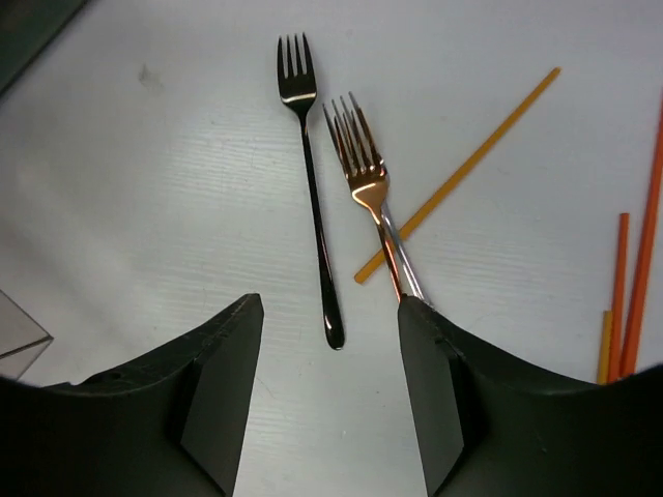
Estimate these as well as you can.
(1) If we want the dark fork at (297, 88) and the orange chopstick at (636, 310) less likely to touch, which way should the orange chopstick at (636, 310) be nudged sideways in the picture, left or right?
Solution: Right
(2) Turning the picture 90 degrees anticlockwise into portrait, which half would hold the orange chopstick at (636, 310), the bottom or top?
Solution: Top
